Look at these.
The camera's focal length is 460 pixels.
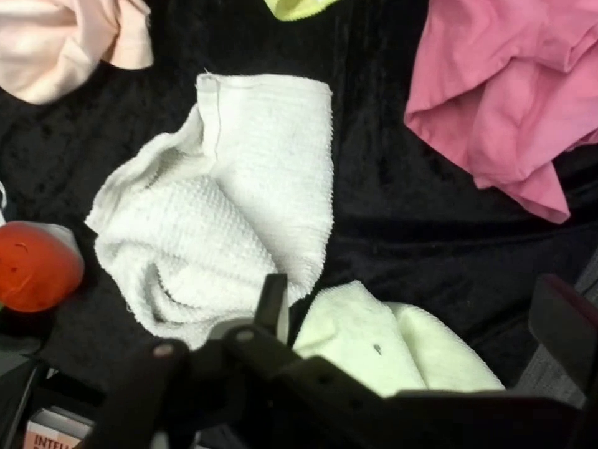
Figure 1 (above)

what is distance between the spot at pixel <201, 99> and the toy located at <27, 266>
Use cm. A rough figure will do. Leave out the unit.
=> 19
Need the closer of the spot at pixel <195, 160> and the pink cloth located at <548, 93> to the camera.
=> pink cloth located at <548, 93>
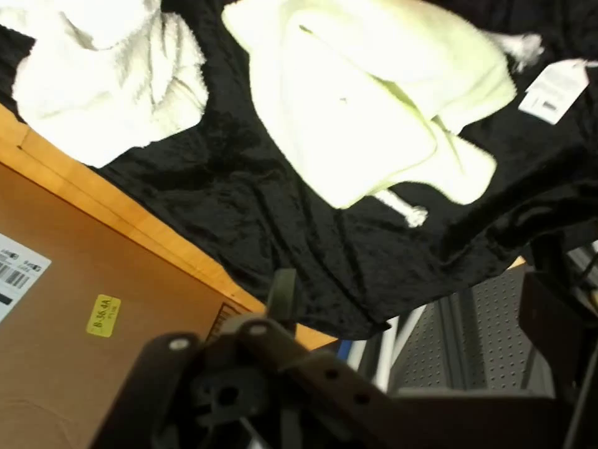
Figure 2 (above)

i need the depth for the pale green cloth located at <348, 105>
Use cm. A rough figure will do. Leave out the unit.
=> 32
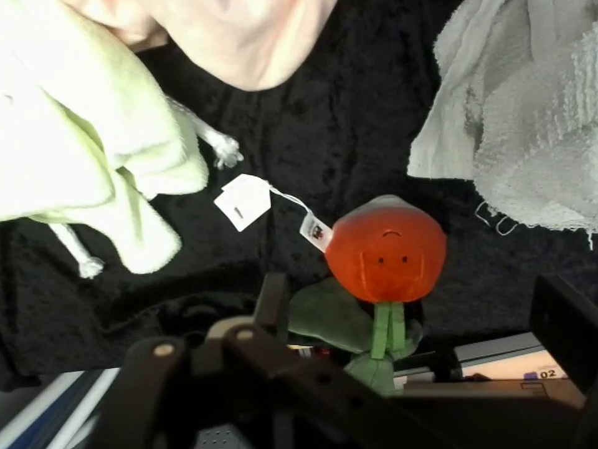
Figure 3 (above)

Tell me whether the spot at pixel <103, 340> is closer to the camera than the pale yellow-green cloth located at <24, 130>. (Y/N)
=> N
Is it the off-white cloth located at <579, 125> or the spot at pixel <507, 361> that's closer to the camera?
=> off-white cloth located at <579, 125>
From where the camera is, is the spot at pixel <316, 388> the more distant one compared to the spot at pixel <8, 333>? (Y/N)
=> N
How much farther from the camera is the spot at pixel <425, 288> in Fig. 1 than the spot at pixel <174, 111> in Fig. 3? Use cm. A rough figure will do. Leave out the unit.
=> 6
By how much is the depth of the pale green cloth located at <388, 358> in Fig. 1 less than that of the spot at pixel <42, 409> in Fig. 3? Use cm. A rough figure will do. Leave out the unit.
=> 64
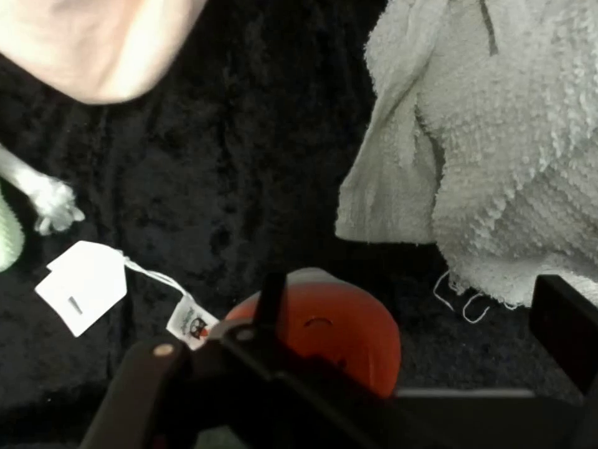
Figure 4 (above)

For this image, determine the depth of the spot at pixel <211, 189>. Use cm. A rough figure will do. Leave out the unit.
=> 23
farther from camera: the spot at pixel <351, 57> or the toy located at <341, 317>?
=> spot at pixel <351, 57>
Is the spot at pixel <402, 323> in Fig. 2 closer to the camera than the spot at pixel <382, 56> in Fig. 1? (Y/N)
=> N
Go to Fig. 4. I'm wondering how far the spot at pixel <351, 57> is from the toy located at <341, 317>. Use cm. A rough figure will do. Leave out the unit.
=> 12
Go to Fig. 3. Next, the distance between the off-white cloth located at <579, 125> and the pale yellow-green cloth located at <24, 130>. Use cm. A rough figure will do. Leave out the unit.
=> 32
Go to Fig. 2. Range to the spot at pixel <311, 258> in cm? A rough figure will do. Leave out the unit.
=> 53
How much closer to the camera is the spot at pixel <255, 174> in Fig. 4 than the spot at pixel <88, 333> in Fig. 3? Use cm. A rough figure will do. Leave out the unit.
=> 24
